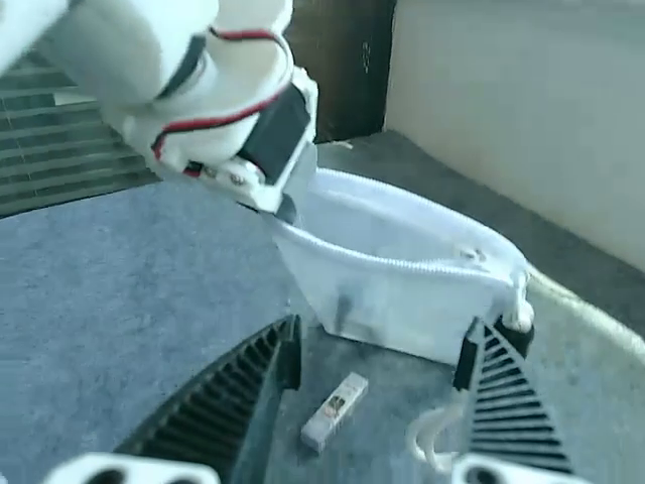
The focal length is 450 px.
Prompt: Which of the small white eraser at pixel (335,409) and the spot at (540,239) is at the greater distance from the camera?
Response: The spot at (540,239) is the more distant one.

